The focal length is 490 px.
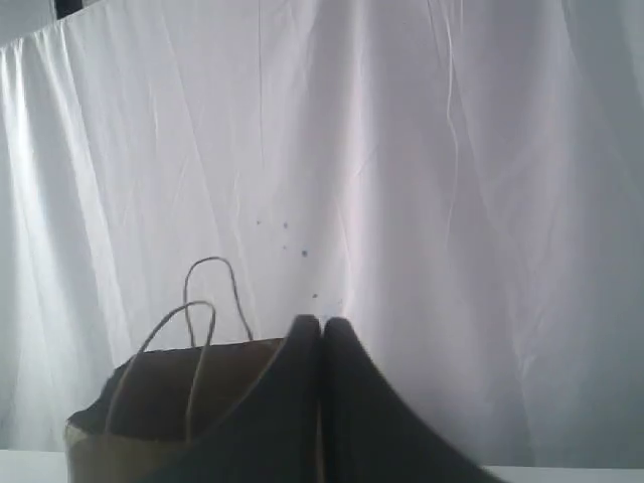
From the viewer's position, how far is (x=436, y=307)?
802 millimetres

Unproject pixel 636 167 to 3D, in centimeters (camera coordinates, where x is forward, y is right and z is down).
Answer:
(67.5, 42.5, -7.1)

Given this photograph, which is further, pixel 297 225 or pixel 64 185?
pixel 64 185

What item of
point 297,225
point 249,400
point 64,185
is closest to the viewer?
point 249,400

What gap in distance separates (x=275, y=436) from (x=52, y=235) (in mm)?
1184

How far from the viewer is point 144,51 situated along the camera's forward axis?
3.148 feet

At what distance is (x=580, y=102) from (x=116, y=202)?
85.8 centimetres

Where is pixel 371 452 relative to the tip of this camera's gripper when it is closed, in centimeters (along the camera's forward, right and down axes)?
(-5.5, 0.7, -0.2)

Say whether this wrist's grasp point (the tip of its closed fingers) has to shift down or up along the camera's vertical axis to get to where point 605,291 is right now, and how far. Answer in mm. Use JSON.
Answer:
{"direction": "down", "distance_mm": 69}

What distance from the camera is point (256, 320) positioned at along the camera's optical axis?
3.053ft

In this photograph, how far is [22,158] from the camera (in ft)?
3.643

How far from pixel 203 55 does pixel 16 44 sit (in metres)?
0.482

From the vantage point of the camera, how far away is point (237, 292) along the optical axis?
0.937 m

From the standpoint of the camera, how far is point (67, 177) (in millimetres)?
1069

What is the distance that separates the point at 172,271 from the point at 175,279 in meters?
0.017

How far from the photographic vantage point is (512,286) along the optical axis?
75.8cm

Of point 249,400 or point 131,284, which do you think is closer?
point 249,400

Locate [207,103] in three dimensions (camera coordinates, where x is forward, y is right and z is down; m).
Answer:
(0.920, -0.210, -0.216)

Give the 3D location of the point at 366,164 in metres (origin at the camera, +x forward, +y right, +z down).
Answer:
(0.816, 0.075, -0.092)

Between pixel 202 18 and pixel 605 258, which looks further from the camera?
pixel 202 18

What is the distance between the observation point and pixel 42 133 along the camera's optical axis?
3.554 ft

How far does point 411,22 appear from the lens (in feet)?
2.472

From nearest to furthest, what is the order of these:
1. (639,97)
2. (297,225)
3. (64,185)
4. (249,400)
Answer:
1. (249,400)
2. (639,97)
3. (297,225)
4. (64,185)

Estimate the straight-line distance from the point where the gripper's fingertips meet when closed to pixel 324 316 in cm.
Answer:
77.2

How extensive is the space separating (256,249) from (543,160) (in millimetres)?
501

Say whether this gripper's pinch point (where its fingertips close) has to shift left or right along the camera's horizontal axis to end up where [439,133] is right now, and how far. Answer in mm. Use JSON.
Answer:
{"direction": "right", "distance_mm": 182}

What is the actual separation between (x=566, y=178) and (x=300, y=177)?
414 millimetres
